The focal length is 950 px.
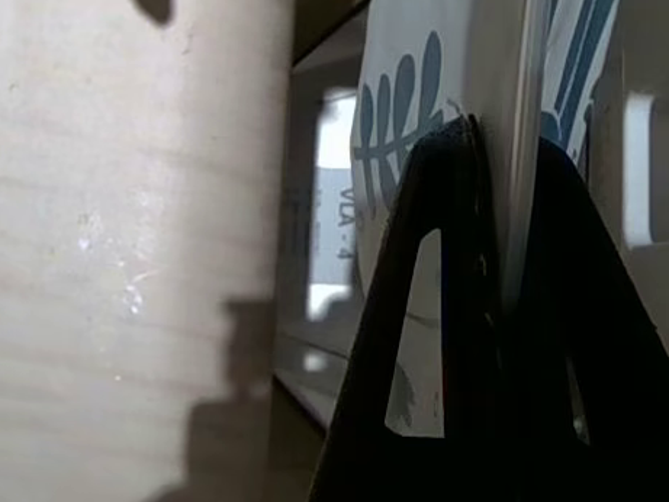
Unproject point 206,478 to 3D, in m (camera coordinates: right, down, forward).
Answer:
(-0.038, 0.070, 0.301)

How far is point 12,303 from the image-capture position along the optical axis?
295 mm

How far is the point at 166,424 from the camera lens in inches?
11.72

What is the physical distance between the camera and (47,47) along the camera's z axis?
29.7cm

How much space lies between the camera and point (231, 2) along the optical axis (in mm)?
305

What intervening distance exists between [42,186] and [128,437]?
81mm

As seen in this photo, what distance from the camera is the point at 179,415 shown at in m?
0.299

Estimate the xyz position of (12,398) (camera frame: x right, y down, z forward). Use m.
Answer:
(-0.095, 0.043, 0.294)

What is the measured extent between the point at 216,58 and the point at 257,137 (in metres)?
0.028

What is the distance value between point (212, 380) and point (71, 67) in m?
0.107

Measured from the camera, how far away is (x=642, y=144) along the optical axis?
14.47 inches

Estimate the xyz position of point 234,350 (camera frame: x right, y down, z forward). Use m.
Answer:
(-0.031, 0.031, 0.306)

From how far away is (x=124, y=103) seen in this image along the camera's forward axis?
29.9 cm

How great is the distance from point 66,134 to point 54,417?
86mm

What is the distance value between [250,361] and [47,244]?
0.073 m

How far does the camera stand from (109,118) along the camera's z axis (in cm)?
29.8

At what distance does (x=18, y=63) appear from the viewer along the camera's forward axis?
297 millimetres
